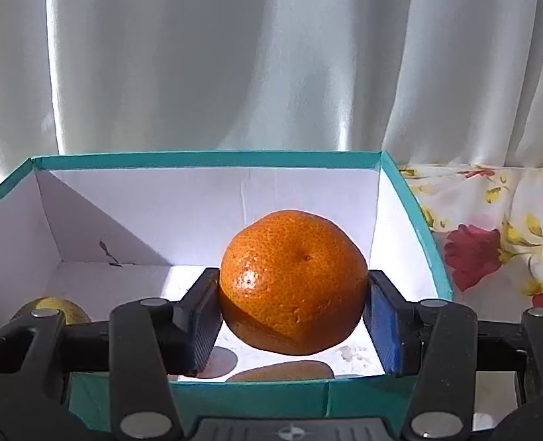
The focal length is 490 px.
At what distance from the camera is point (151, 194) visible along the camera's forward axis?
387 mm

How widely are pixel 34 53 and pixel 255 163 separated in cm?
26.7

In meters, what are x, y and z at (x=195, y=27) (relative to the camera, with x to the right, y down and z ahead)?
(-0.074, -0.182, 0.442)

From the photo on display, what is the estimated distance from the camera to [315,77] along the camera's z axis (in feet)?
1.565

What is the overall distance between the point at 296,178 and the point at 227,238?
0.262 ft

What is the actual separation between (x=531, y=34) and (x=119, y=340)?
1.653 feet

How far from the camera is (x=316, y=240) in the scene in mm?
134

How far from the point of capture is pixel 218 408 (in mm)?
199

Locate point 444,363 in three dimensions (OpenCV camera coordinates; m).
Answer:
(0.027, 0.024, 0.074)

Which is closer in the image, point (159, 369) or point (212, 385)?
point (159, 369)

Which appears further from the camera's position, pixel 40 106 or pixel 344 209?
pixel 40 106

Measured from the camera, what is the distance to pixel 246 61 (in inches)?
18.52

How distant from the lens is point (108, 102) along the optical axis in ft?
1.544

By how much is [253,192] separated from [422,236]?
148 millimetres

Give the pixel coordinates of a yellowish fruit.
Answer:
(62, 304)

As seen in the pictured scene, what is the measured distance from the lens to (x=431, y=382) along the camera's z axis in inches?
2.72

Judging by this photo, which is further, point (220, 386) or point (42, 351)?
point (220, 386)

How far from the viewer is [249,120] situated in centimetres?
50.9
